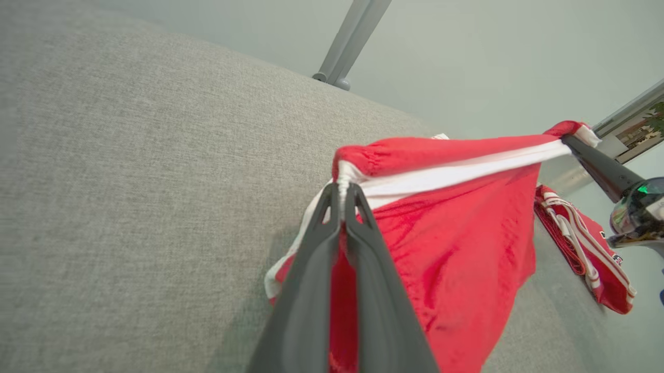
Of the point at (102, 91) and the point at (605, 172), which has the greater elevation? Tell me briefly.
The point at (605, 172) is higher.
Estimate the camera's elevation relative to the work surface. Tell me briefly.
The camera is at 5.4 inches.
